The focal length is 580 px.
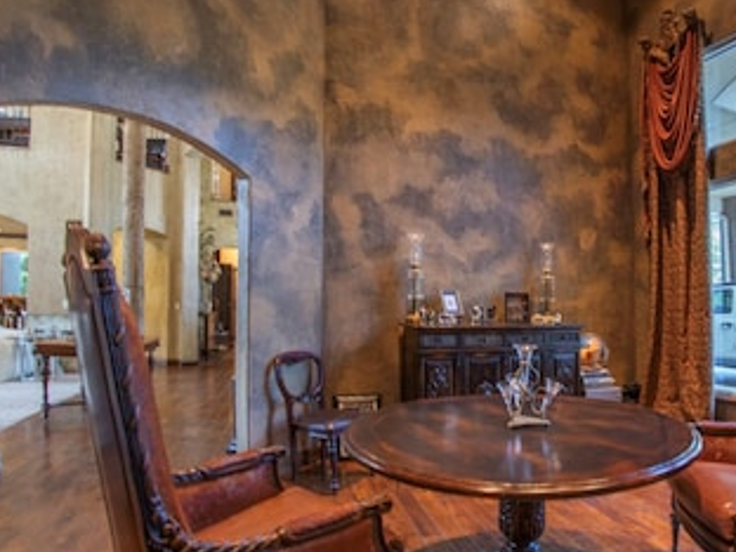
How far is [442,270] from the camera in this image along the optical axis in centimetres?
515

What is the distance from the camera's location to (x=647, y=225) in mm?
5090

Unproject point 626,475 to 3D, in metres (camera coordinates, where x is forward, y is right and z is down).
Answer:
(1.61, 0.79, 0.61)

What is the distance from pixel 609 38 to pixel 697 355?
3438mm

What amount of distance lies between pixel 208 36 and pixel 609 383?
415 centimetres

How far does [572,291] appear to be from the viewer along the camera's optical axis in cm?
536

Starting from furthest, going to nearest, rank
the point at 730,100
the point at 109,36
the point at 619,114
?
the point at 619,114 → the point at 730,100 → the point at 109,36

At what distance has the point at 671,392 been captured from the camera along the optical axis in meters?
4.76

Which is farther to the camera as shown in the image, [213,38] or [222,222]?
[222,222]

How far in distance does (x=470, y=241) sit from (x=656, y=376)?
218 centimetres

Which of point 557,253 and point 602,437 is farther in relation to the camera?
point 557,253

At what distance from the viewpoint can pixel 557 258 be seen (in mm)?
5368

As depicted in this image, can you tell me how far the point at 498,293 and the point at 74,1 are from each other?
3601 millimetres

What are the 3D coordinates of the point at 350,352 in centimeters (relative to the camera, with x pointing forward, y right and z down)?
(496, -5, 63)

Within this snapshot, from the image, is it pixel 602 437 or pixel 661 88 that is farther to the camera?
pixel 661 88

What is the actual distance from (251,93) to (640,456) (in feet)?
11.9

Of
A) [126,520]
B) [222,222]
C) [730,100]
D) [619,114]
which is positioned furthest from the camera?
[222,222]

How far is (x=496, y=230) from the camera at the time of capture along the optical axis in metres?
5.27

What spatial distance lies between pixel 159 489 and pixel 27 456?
4477 millimetres

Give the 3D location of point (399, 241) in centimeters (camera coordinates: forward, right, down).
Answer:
(507, 36, -30)

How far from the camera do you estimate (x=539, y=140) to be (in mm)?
5371

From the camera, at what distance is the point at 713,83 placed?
4.59m

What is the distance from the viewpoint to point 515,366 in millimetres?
4520
